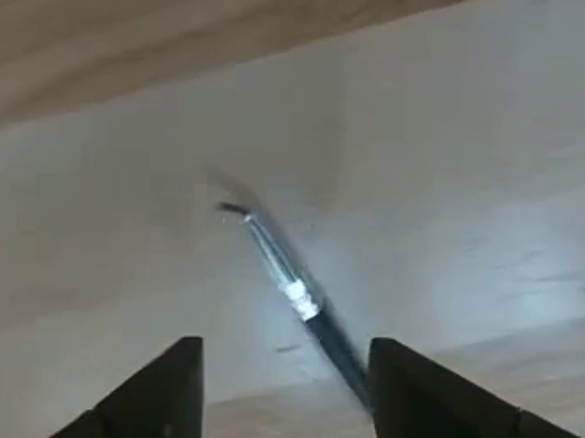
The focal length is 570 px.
three-part fingertip move to the silver ferrule near 278,271: 0.2 cm left, 1.3 cm up, 1.9 cm forward.
